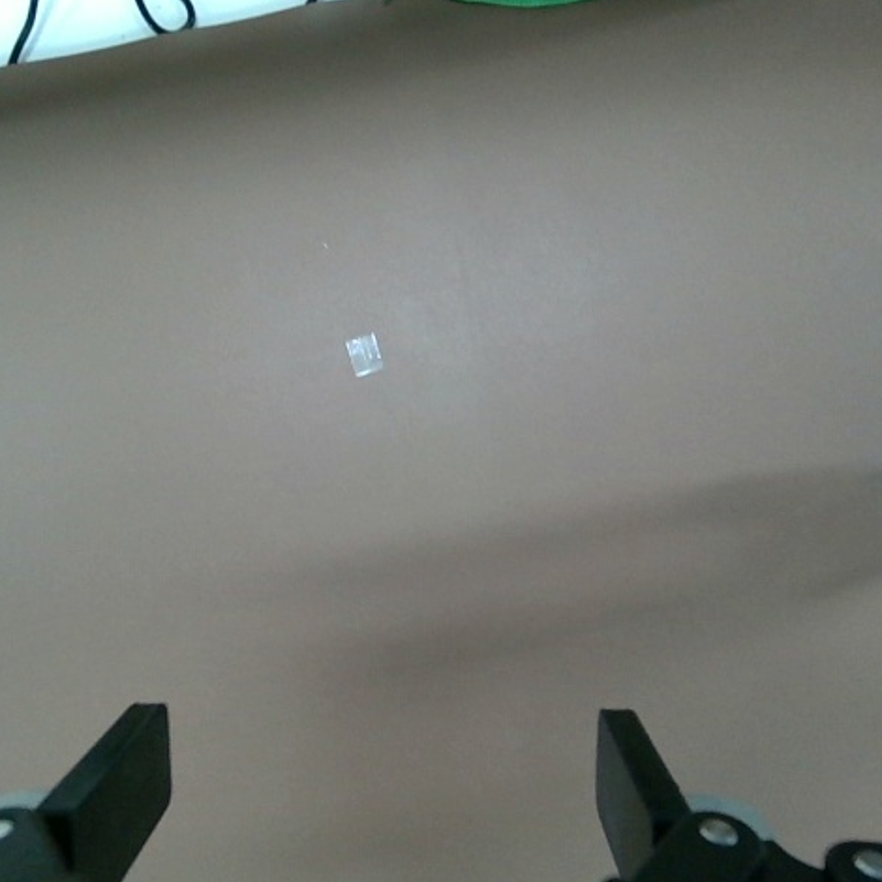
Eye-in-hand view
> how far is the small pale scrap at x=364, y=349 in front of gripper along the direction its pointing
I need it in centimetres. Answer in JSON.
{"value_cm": 43.2}
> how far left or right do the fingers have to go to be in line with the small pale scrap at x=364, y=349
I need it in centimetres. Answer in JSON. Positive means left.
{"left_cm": 4.4}
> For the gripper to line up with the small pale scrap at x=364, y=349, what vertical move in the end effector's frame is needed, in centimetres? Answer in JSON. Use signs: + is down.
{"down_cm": -10.3}
